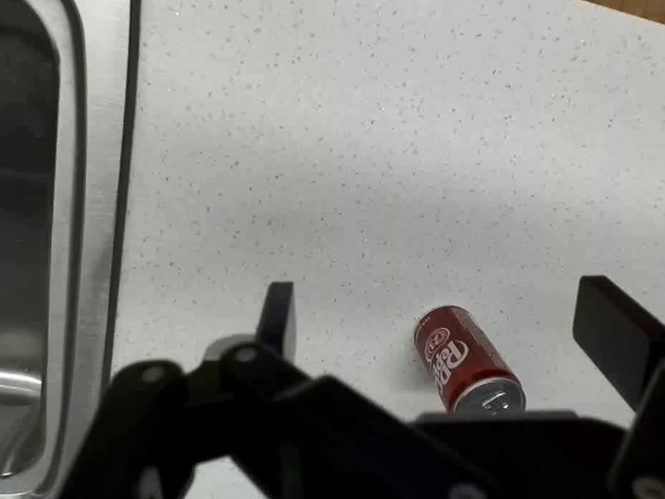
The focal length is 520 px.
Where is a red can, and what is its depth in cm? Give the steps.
Location: (477, 382)
Edges: (435, 381), (496, 350)
Size in the image = sqrt((496 - 435)**2 + (381 - 350)**2) = 68 px
Actual size ~ 5.2 cm
Distance = focal length * actual size / size in the image = 520 * 5.2 / 68 = 39.8 cm
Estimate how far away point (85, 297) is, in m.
0.409
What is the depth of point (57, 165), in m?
0.372
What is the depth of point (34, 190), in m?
0.501
